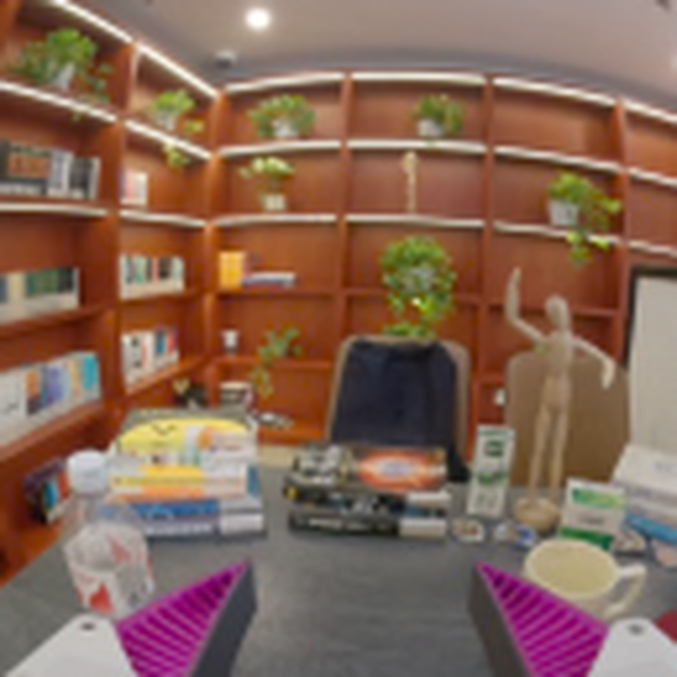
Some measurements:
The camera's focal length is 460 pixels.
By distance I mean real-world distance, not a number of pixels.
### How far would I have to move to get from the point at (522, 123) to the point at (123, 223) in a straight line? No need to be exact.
8 ft

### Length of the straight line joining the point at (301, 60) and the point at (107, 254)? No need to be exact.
5 ft

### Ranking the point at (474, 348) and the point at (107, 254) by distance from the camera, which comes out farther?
the point at (474, 348)

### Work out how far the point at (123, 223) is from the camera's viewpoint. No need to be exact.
7 ft

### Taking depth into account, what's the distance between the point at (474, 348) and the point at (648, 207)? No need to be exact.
5 ft

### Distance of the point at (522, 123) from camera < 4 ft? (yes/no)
no

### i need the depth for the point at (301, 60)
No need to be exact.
8 ft

